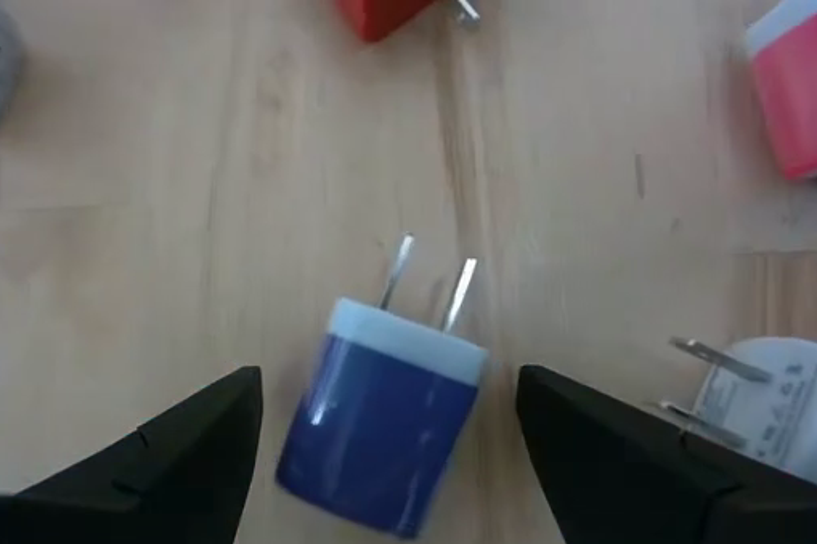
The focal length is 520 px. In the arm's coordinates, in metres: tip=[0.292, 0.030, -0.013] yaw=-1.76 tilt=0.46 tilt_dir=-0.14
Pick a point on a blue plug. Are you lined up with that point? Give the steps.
Blue plug: pixel (381, 413)
Going straight down, the gripper lands at: (394, 384)
Gap right in the image ≈ -0.004 m
Gap up in the image ≈ -0.003 m
Image right, in the arm's axes = (cos(yaw), sin(yaw)) = (cos(-1.76), sin(-1.76)) = (-0.188, -0.982)
Image up, in the arm's axes = (-sin(yaw), cos(yaw)) = (0.982, -0.188)
Move = gap right × image right + gap up × image up = -0.004 × (-0.188, -0.982) + (-0.003) × (0.982, -0.188) = (-0.002, 0.004) m
New position = tip + move = (0.292, 0.030) + (-0.002, 0.004) = (0.290, 0.034) m
Length of the move = √((-0.002)² + 0.004²) = 0.004 m
Lined up (within 0.02 m)? 0.004 < 0.02, so yes
